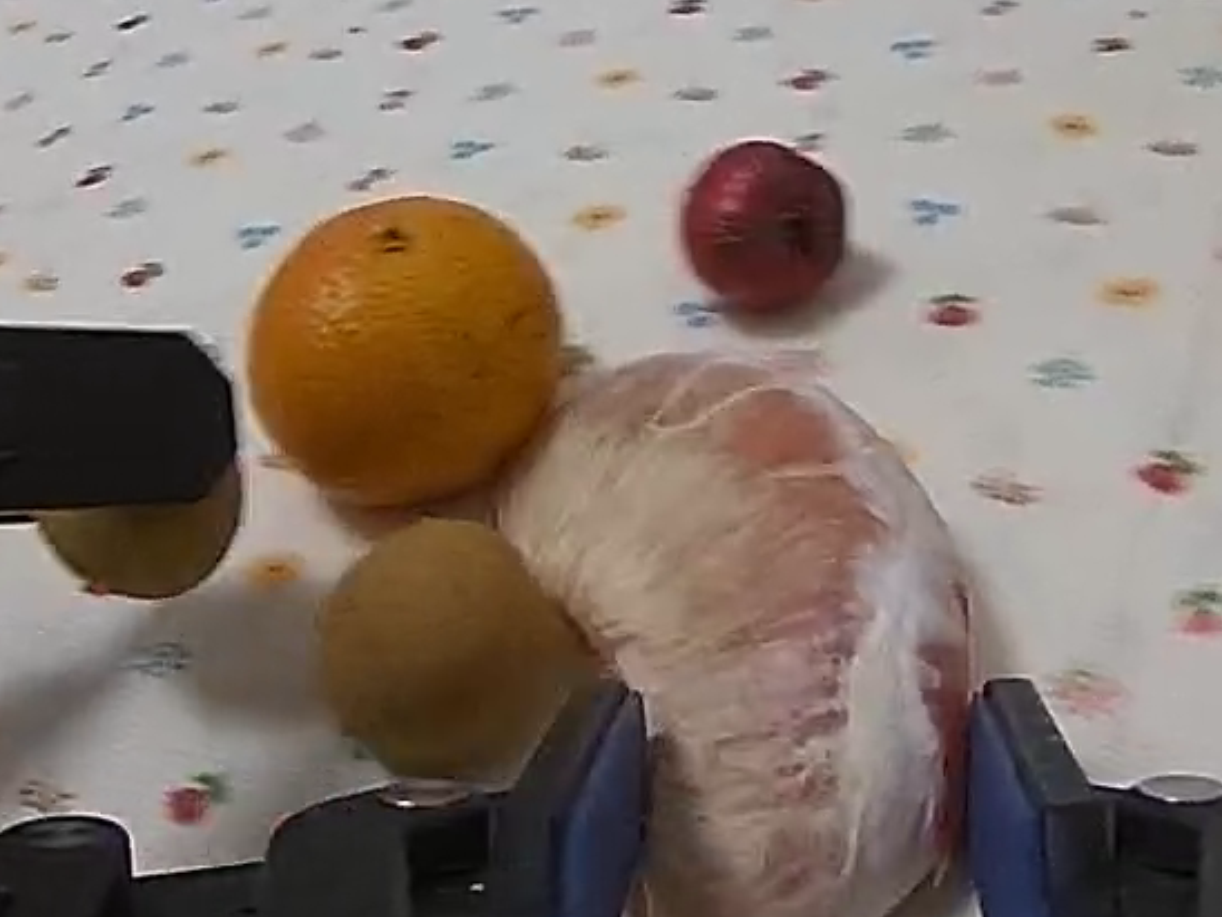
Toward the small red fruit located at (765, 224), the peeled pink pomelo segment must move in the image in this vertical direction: up.
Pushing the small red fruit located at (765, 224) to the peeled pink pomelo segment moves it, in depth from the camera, closer
